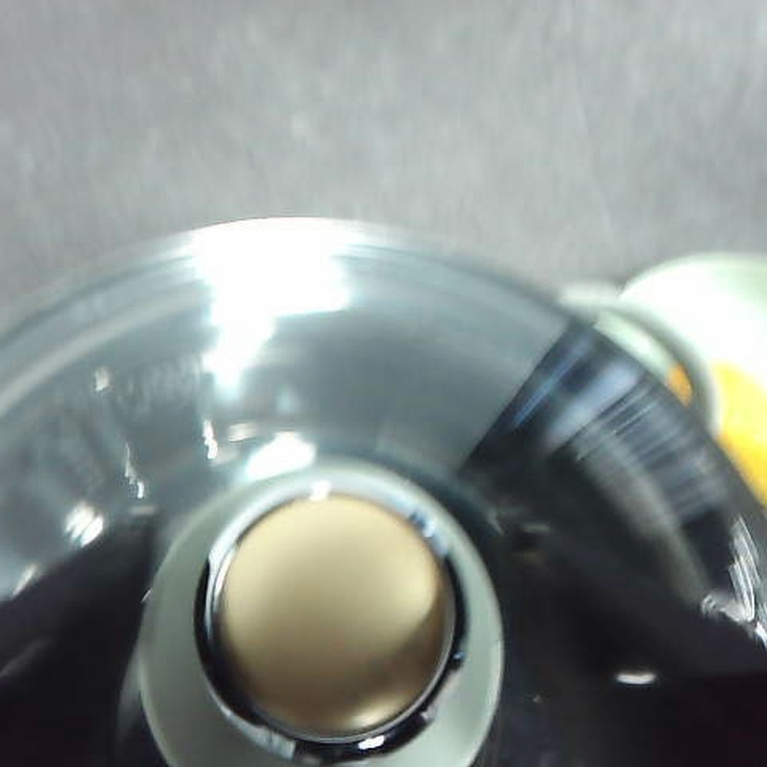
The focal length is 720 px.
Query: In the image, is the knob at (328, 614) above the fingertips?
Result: No
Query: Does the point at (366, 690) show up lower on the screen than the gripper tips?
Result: Yes
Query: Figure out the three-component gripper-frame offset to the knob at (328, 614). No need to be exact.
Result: Left by 0 centimeters, then down by 1 centimeter, then back by 1 centimeter
